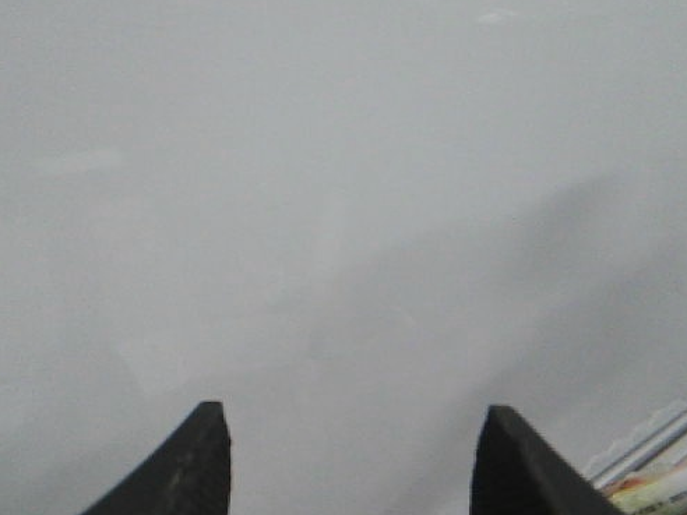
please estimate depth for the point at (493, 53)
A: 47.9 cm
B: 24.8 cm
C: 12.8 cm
B

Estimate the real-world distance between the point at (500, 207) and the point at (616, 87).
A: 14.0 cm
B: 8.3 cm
B

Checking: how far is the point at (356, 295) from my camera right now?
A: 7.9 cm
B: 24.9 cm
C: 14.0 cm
B

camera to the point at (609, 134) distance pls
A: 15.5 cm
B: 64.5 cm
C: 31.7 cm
C

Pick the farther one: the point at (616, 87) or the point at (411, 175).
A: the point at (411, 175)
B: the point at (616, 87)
B

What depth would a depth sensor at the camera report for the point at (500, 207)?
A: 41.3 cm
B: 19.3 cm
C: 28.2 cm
C

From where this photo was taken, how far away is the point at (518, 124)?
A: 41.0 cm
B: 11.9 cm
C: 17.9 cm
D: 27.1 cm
D

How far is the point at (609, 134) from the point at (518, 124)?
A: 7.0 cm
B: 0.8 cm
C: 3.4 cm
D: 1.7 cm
A

